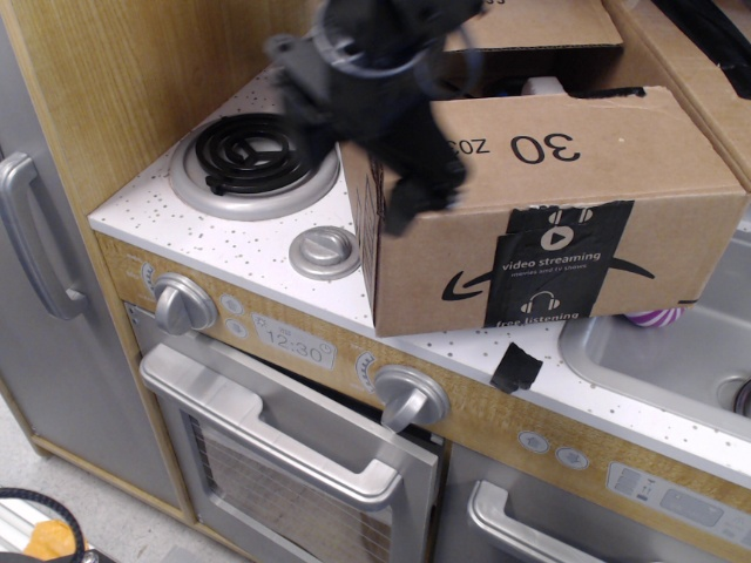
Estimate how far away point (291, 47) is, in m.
0.305
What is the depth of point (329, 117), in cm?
31.7
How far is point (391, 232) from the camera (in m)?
0.342
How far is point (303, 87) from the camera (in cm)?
31.5
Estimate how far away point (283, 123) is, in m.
0.332
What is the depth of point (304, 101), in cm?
31.7
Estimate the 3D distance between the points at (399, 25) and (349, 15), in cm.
2.2
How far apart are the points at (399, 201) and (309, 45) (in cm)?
7.7
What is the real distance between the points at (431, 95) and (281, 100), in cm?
6.7
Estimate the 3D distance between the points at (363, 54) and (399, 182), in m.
0.071
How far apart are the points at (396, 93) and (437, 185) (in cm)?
4.8
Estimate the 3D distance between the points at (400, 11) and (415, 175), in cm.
9.2
